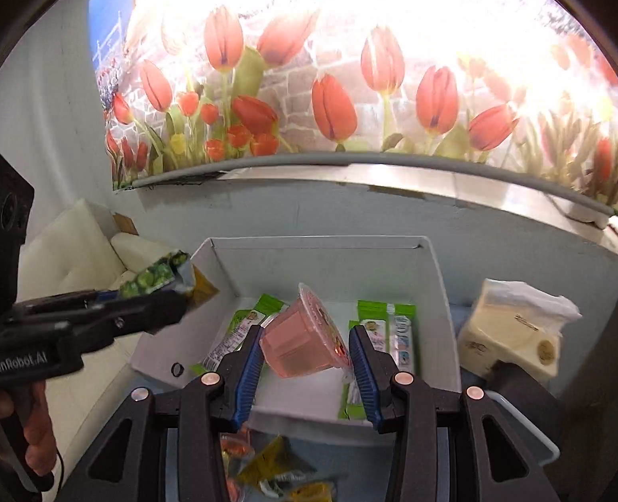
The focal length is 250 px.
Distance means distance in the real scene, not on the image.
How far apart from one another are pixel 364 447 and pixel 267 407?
119mm

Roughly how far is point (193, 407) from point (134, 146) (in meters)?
0.681

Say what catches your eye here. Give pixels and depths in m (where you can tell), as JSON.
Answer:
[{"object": "cream sofa", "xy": [71, 265]}, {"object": "tissue pack", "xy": [513, 325]}, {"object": "pink jelly cup", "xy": [298, 344], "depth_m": 0.095}, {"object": "box", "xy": [322, 261], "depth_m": 0.307}]

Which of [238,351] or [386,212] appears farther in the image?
[386,212]

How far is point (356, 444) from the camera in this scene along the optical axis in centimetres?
19.1

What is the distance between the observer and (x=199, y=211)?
1.979 ft

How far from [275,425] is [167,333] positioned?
0.520 ft

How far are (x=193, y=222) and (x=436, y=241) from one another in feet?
2.021

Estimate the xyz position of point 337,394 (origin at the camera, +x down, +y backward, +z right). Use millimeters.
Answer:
(161, -240, 33)

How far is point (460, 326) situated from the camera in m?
0.289

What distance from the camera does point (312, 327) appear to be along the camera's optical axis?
9.2cm

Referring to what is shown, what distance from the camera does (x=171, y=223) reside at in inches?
28.06

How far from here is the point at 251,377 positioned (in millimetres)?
84

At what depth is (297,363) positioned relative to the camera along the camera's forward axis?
0.319 feet

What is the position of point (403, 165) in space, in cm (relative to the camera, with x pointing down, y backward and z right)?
(-12.4, -31.7, 13.5)

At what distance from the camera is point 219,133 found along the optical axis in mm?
385

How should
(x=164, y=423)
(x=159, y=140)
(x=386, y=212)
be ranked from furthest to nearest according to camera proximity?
1. (x=159, y=140)
2. (x=386, y=212)
3. (x=164, y=423)

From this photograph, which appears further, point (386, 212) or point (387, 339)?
point (386, 212)
